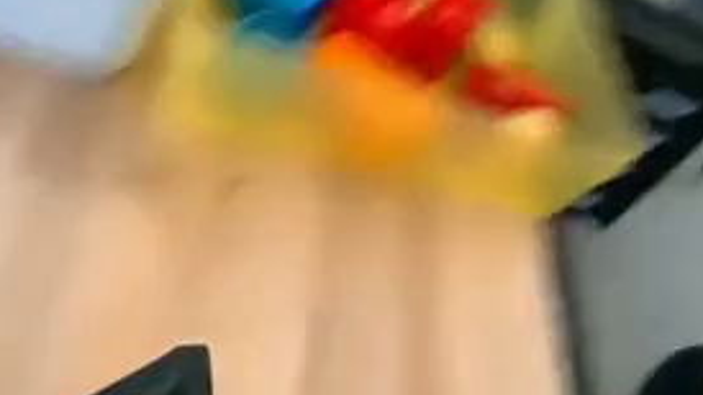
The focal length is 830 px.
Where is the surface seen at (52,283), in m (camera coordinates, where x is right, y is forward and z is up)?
(-0.116, 0.328, -0.034)

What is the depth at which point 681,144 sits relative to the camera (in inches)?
28.45

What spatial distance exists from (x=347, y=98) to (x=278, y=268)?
87 mm

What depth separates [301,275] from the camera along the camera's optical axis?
38.0 cm

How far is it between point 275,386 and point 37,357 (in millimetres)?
92

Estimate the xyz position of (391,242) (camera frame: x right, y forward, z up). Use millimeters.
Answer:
(21, 418, -23)

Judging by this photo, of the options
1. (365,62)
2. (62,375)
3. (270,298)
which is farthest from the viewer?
(365,62)

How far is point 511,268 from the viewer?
1.459 feet

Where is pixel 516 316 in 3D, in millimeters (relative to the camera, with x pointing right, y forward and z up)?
(86, 423, -62)

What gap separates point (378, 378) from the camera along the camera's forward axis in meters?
0.364

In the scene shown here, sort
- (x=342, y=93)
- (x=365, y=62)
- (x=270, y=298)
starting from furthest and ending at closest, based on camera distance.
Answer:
1. (x=365, y=62)
2. (x=342, y=93)
3. (x=270, y=298)

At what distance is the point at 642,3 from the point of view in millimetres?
673

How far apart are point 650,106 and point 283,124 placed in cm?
40.0

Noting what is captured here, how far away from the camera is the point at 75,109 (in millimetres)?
384

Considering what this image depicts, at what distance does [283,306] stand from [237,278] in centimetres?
2.4

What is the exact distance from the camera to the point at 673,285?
1.964 m

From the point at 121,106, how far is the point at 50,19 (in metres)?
0.050

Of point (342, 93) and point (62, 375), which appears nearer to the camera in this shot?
point (62, 375)

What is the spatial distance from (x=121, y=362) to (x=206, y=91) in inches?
5.31

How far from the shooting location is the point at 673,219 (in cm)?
214.0

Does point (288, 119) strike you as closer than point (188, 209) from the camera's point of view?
No

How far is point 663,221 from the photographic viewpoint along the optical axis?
6.958 feet

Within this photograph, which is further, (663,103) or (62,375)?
(663,103)
